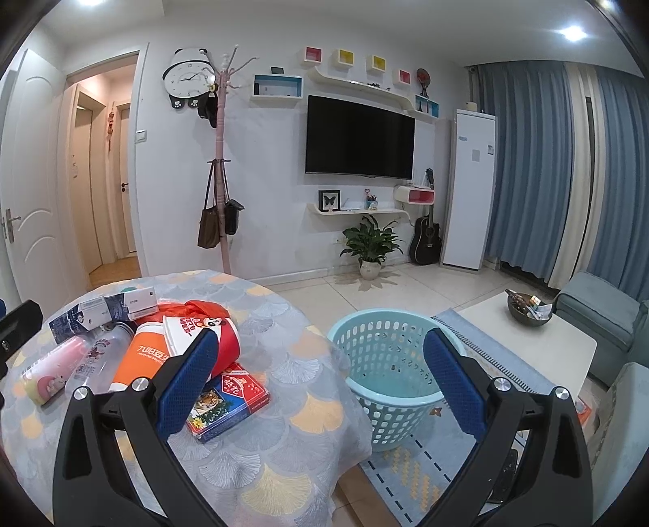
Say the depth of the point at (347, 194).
2.07 metres from the camera.

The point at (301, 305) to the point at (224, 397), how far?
I'd say 1.57 metres.

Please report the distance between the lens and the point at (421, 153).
2.24 metres or so.

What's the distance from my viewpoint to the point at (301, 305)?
1.77 metres from the camera.

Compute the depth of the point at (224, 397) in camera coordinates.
It's about 0.20 metres away.

